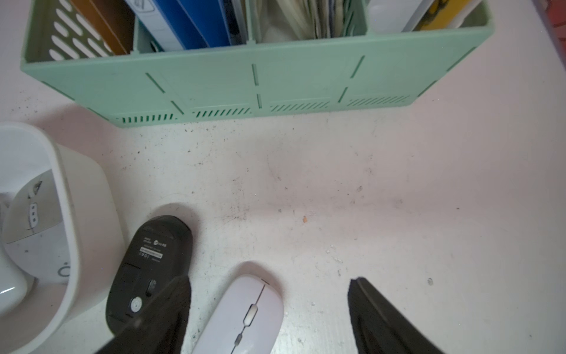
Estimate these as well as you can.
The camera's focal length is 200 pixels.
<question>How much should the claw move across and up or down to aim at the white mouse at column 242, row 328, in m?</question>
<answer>Left: 0.028 m / down: 0.102 m.</answer>
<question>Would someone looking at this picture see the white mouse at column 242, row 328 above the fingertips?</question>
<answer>No.</answer>
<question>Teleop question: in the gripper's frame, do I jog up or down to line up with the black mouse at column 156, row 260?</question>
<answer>Down.</answer>
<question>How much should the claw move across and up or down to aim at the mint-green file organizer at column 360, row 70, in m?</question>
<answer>Right: 0.070 m / up: 0.088 m.</answer>
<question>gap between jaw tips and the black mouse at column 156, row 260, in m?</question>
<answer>~0.130 m.</answer>
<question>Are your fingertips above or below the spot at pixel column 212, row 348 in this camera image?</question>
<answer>Above.</answer>
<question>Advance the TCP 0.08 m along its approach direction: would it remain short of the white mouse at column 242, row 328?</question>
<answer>No.</answer>
